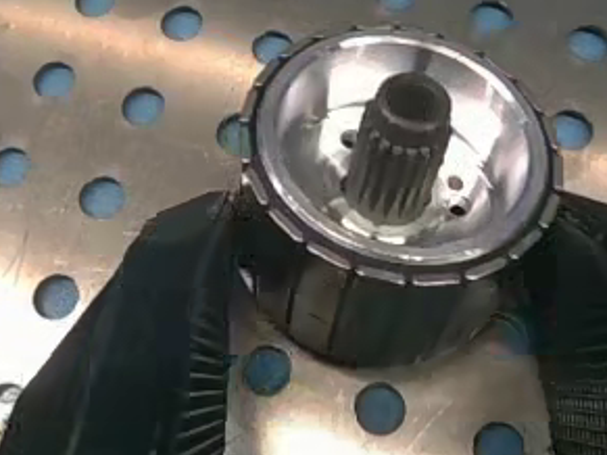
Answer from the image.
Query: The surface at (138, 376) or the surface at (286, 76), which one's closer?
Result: surface at (138, 376)
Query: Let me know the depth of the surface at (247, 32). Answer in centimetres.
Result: 13
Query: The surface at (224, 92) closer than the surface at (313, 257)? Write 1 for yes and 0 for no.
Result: 0
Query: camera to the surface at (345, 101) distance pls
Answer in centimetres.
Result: 9
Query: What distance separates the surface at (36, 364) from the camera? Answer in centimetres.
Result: 11
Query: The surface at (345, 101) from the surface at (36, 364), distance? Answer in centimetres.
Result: 5
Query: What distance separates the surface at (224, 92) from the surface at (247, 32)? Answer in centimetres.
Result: 1
